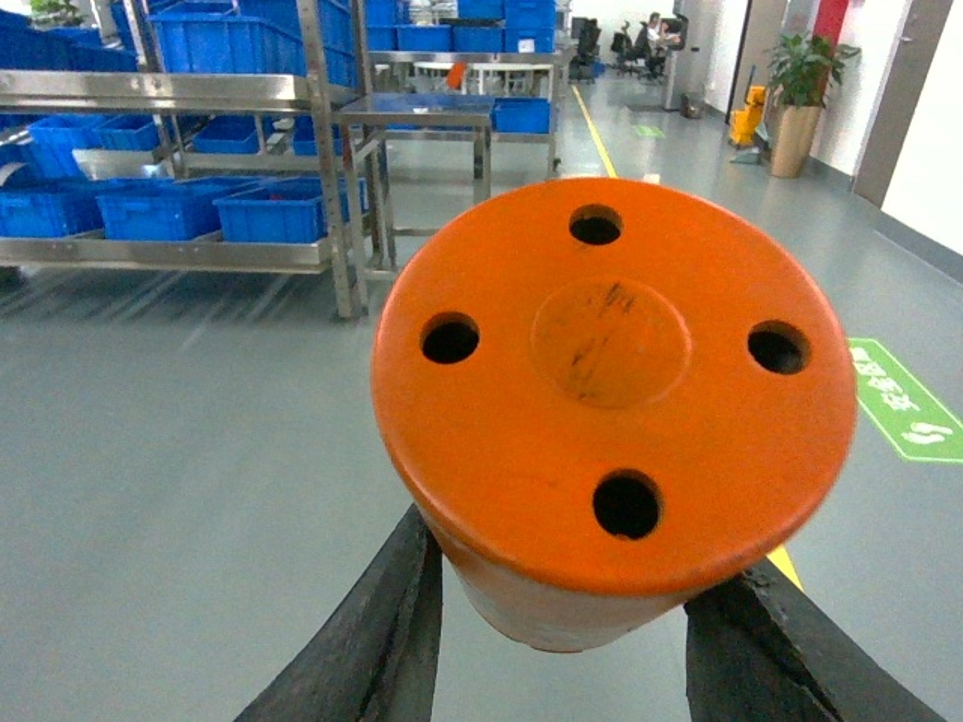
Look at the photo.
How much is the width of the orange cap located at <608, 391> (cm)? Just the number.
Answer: 4.9
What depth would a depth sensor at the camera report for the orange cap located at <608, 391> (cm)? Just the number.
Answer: 6.5
